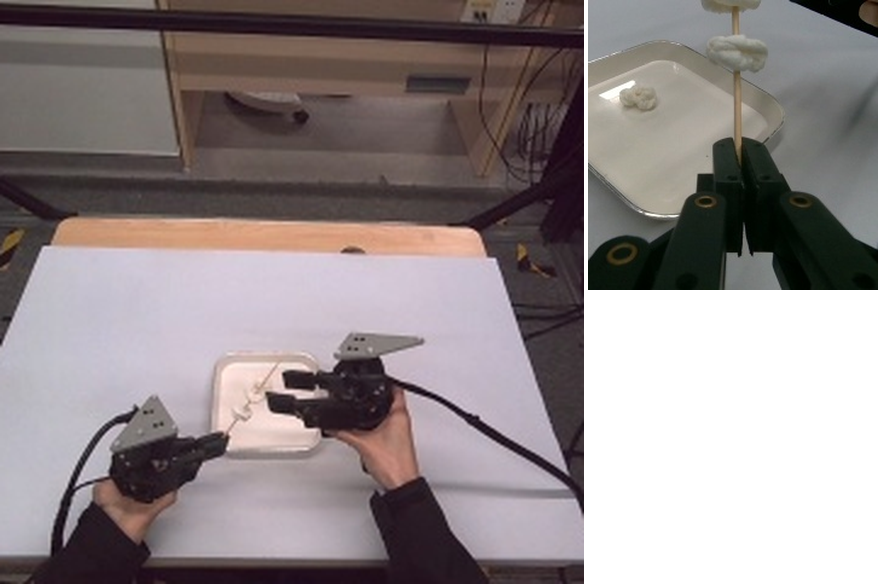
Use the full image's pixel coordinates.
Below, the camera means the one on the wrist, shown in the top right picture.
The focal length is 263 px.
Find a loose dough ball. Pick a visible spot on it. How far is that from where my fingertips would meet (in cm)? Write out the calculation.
Where the fingertips would meet: at (731, 162), depth ≈ 11.4 cm
Loose dough ball: at (640, 98), depth ≈ 20.4 cm
Ahead = object depth − fingertip depth = 20.4 − 11.4 = 9.0 cm
Right of the fingertips ≈ -6.3 cm
Down from the fingertips ≈ -4.4 cm
Straight-line distance = √(ahead² + right² + down²) = √(9.0² + (-6.3)² + (-4.4)²) = 11.8 cm
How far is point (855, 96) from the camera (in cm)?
28.8
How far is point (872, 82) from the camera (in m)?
0.32
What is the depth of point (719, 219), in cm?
6.3
